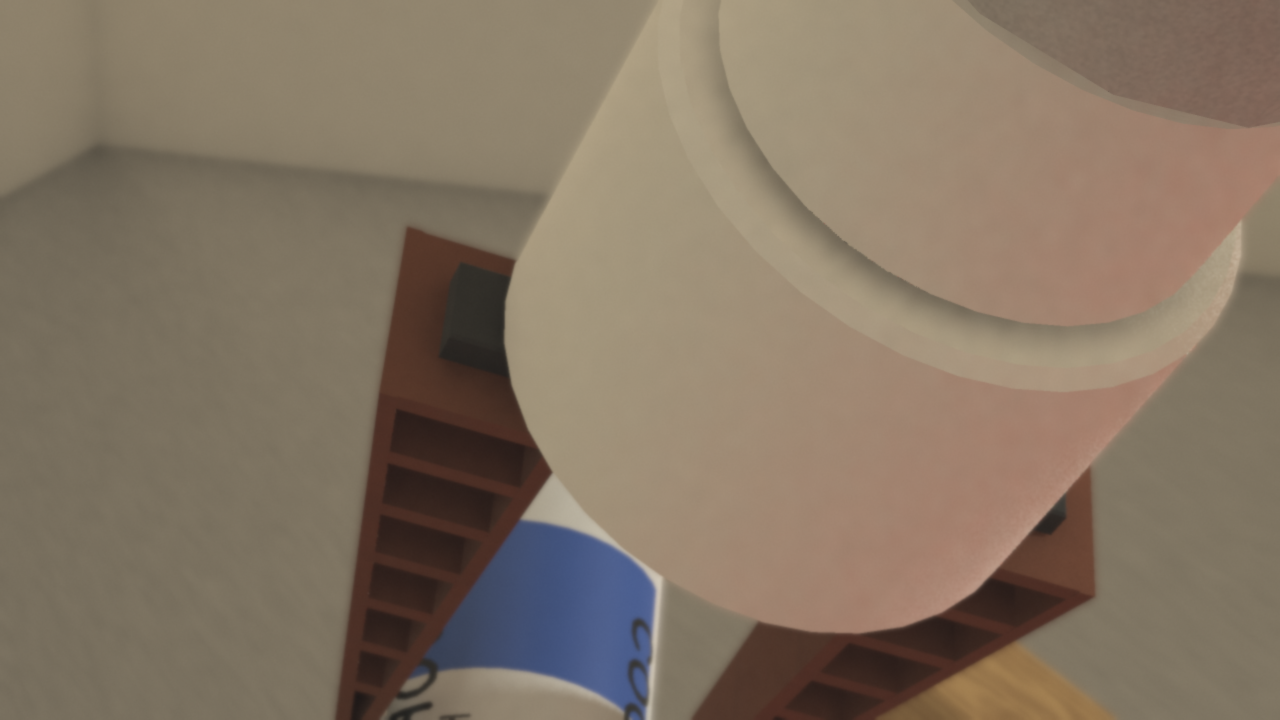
How far back from the lens is the spot at pixel column 400, row 79?
4247mm

Is it the spot at pixel column 1081, row 154 or the spot at pixel column 1156, row 398 that's closer to the camera?
the spot at pixel column 1081, row 154

How far away does the spot at pixel column 771, row 629 sit from the point where this was shot?
454mm

